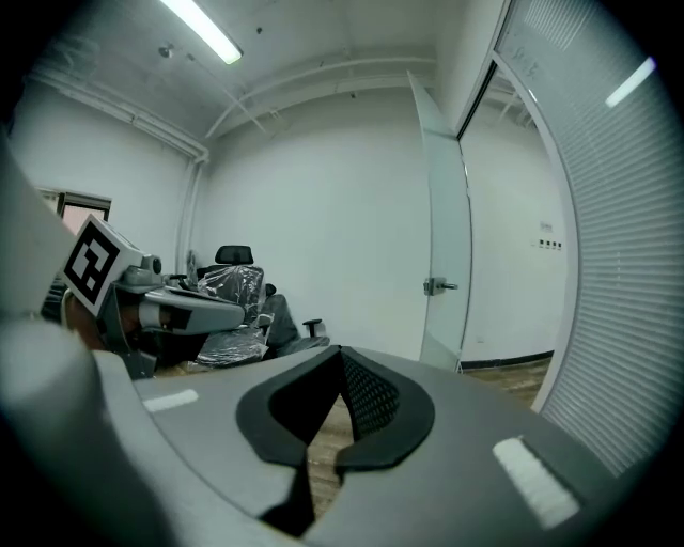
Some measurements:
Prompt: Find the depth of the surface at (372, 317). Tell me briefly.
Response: The depth is 1.44 m.

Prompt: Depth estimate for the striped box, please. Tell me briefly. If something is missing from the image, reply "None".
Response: None

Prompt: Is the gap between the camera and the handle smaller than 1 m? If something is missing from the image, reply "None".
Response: Yep

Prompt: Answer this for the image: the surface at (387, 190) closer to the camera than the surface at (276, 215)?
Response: Yep

